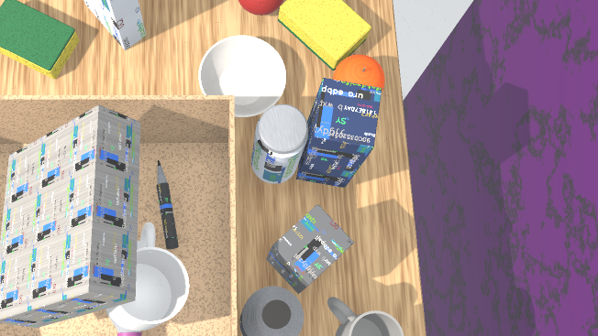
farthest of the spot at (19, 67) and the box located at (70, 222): the spot at (19, 67)
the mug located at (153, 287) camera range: 0.850 m
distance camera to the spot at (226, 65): 0.993 m
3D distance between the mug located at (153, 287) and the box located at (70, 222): 0.170 m
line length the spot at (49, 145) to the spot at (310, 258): 0.325 m
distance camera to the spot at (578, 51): 0.957 m
